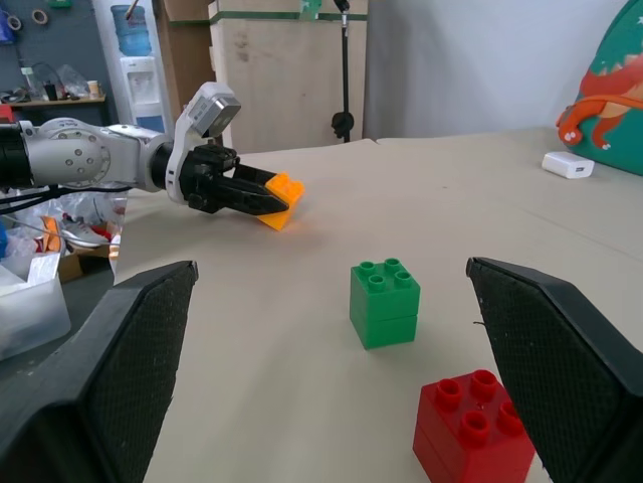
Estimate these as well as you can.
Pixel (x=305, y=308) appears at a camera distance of 266 millimeters.
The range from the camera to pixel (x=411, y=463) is 166 millimeters.
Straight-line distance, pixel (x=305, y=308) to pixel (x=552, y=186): 388 millimeters.
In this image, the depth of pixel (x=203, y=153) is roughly 363 millimeters.
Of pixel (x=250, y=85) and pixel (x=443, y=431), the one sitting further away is pixel (x=250, y=85).
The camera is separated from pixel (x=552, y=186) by 487 millimeters.
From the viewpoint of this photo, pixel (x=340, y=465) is 165 millimeters away.
